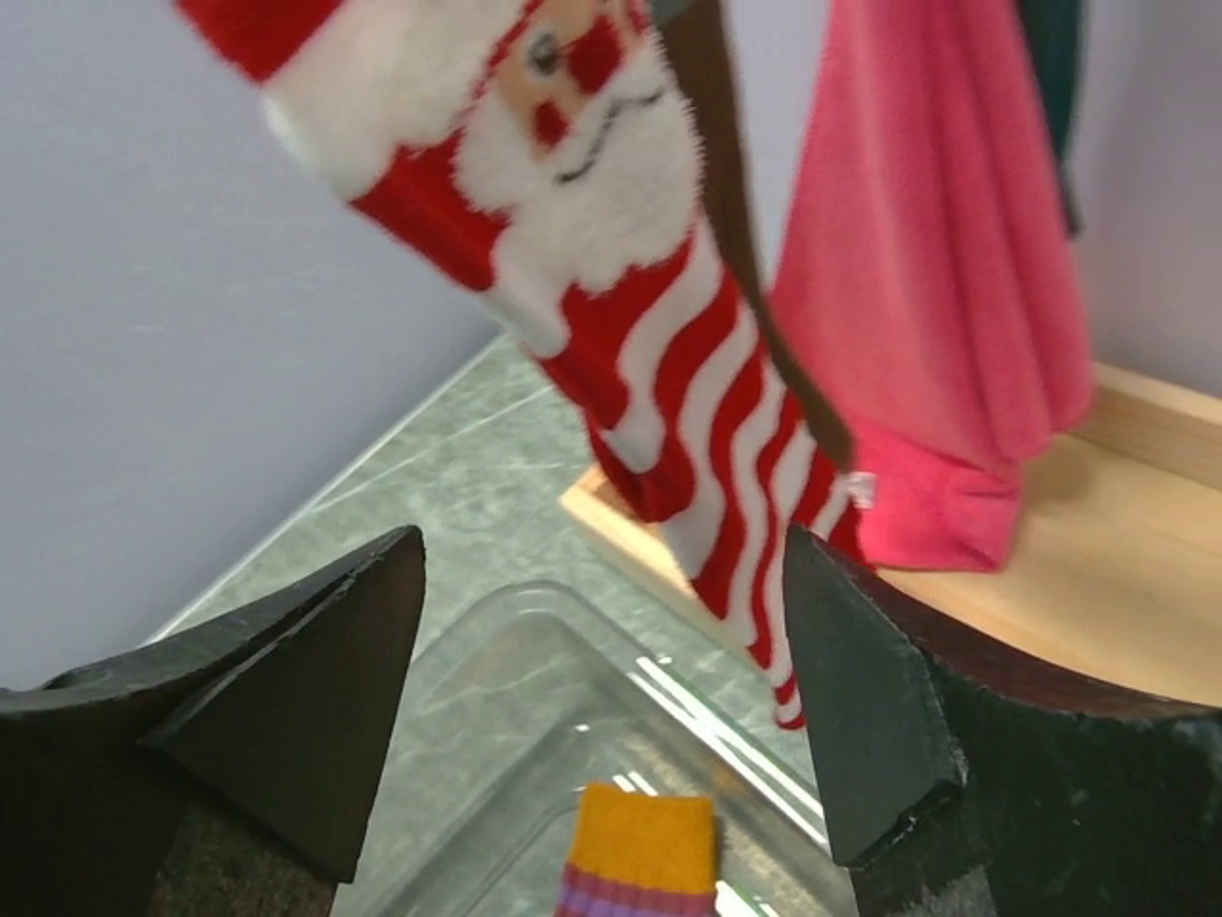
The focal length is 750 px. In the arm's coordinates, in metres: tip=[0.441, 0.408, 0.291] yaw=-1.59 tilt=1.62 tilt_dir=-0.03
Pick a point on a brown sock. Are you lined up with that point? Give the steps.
Brown sock: at (694, 37)
Where the gripper would land if lowered straight down: (598, 548)
Offset right in the image ~ 0.038 m
Offset up in the image ~ 0.114 m
Image right, in the arm's axes = (cos(yaw), sin(yaw)) = (cos(-1.59), sin(-1.59)) = (-0.019, -1.000)
Image up, in the arm's axes = (-sin(yaw), cos(yaw)) = (1.000, -0.019)
Move = offset right * image right + offset up * image up = 0.038 * (-0.019, -1.000) + 0.114 * (1.000, -0.019) = (0.113, -0.040) m
Goal = tip + move = (0.441, 0.408) + (0.113, -0.040) = (0.554, 0.368) m
Length of the move = sqrt(0.113**2 + (-0.040)**2) = 0.120 m
Lined up (within 0.02 m)? 0.120 >= 0.02, so no
